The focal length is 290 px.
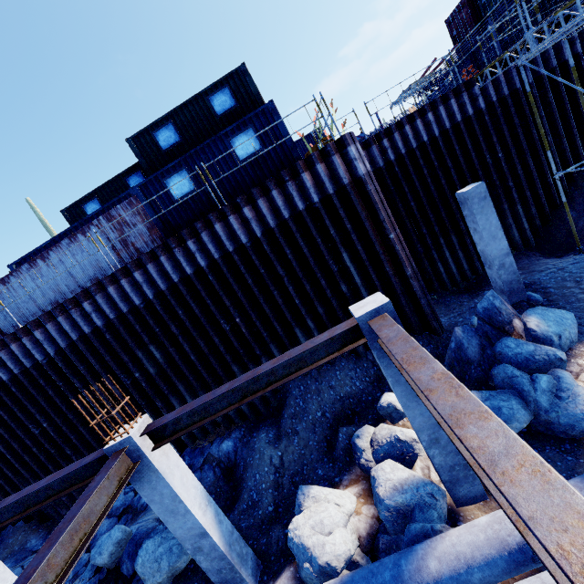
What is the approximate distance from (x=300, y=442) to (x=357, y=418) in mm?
1844

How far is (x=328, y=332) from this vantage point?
5.09 meters

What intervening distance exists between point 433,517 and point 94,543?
36.5ft

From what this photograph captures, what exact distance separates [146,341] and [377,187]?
888cm

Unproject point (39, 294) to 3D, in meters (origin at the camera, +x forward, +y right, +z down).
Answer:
(11.80, -10.20, 0.09)

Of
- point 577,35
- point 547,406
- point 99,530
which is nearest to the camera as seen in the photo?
point 547,406

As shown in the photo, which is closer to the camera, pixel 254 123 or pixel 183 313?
pixel 183 313

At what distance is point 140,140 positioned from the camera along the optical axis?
1284 centimetres

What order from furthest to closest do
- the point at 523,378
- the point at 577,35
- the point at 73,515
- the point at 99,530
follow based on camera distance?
1. the point at 577,35
2. the point at 99,530
3. the point at 523,378
4. the point at 73,515

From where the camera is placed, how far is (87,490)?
14.5 ft

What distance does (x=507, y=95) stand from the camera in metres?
11.7

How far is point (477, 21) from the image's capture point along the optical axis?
59.4 ft

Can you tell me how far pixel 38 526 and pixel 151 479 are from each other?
1095cm

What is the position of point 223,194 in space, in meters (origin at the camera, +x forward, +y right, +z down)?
(11.02, -2.60, -3.67)

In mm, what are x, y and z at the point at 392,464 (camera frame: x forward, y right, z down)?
(6059, 2092, 3569)

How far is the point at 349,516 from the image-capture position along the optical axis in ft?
20.1

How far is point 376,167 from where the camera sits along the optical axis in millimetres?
12367

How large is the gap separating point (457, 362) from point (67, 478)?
9148 mm

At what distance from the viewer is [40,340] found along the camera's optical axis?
9633mm

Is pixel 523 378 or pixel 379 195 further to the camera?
pixel 379 195

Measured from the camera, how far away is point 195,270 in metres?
9.25

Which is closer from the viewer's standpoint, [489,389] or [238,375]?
[489,389]

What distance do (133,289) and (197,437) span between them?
5.77 m
